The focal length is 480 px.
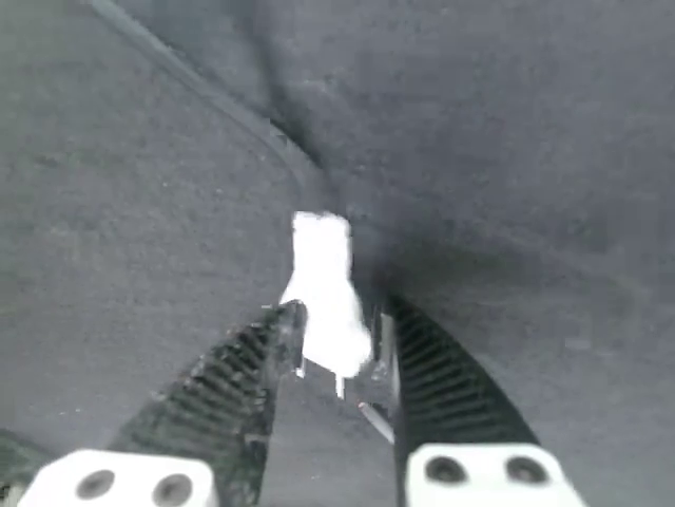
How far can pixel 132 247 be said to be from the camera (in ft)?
0.385

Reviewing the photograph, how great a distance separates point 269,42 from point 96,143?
4.3 cm

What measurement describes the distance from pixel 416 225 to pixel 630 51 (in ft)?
0.156

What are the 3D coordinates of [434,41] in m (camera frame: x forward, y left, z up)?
(0.077, -0.016, 0.033)

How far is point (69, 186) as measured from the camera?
0.351 feet

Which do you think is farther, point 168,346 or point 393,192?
point 168,346

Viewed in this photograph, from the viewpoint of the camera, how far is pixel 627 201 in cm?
9.2

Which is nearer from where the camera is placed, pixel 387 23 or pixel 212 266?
pixel 387 23

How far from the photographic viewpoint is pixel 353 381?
145mm

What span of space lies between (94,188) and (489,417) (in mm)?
95

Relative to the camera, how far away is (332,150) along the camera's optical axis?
9.3 centimetres

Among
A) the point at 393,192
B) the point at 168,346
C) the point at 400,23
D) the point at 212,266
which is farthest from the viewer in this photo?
the point at 168,346

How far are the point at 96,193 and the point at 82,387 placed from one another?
0.091 metres

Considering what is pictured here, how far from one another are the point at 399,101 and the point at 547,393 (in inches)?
3.83

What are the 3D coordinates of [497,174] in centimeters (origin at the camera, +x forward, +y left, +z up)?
(9.2, -3.2, 1.4)

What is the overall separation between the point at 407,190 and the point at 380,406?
8.3cm

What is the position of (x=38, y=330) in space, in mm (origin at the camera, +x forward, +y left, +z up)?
(146, 89, -26)

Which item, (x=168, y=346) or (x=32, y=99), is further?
(x=168, y=346)

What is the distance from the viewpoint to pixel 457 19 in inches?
2.94

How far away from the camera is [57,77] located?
8.9 centimetres

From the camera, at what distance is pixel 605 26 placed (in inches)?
2.87

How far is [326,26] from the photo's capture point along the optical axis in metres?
0.078

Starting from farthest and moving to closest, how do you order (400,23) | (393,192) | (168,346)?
(168,346) → (393,192) → (400,23)
